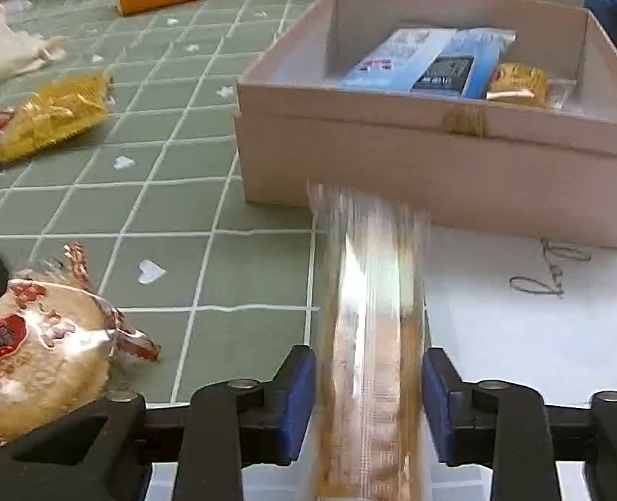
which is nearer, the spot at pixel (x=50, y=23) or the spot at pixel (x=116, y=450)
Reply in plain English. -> Closer: the spot at pixel (x=116, y=450)
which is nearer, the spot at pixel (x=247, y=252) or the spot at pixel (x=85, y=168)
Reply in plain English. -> Closer: the spot at pixel (x=247, y=252)
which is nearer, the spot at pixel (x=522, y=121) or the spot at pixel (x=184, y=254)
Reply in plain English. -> Closer: the spot at pixel (x=522, y=121)
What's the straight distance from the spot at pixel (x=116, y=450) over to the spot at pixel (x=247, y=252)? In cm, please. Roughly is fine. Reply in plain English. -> I get 18 cm.
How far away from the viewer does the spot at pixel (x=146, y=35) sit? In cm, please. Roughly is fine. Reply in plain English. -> It's 52 cm away.
